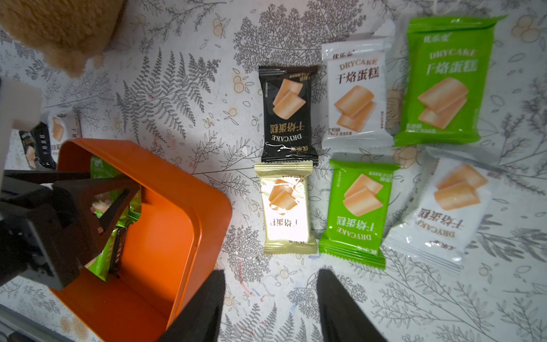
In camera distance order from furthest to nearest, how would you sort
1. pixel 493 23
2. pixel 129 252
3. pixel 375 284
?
pixel 129 252, pixel 375 284, pixel 493 23

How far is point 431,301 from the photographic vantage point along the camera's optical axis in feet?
0.532

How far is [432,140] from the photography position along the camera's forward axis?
146 mm

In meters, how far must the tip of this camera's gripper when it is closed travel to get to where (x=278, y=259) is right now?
0.112

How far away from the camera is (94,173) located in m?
0.223

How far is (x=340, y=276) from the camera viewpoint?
0.602ft

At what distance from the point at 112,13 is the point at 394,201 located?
0.340m

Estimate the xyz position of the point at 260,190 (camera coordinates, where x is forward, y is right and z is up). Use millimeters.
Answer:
(200, -11, -19)

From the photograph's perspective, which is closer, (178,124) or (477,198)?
(477,198)

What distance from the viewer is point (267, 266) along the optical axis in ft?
0.675

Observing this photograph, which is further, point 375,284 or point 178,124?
point 178,124

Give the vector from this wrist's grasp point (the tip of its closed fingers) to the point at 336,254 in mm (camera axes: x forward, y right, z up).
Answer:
(77, 59, -20)

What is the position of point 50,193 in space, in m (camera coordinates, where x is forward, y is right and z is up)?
(0.149, -0.172, -0.017)

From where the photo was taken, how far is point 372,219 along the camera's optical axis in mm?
155

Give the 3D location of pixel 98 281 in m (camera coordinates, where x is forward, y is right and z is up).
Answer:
(0.257, -0.232, -0.139)

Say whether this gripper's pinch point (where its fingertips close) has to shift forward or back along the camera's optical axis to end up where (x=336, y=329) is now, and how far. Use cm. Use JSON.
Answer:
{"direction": "back", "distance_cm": 2.2}

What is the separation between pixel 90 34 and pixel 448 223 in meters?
0.370

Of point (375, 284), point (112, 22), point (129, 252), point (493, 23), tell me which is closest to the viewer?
point (493, 23)

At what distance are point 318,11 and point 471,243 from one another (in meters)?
0.217

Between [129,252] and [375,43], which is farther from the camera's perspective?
[129,252]

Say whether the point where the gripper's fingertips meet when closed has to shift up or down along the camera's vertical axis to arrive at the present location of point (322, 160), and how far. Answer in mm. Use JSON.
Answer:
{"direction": "up", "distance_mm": 60}

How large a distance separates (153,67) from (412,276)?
0.335 metres

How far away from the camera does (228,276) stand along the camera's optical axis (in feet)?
0.730

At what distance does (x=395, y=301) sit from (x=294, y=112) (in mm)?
180

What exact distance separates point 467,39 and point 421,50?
2.6cm

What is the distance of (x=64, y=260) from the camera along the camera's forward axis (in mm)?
146

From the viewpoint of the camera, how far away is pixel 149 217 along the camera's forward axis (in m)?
0.248
